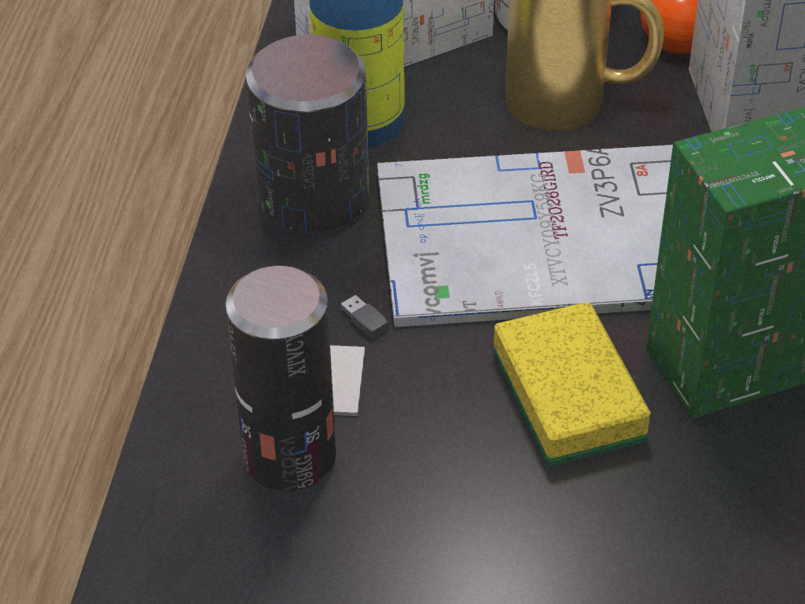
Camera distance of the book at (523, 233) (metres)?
1.138

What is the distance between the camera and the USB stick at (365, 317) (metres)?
1.089

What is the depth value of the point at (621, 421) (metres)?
1.008

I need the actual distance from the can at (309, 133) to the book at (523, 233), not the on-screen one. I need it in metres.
0.155

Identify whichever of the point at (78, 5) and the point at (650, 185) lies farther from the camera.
point at (78, 5)

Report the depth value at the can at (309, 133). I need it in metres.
1.087

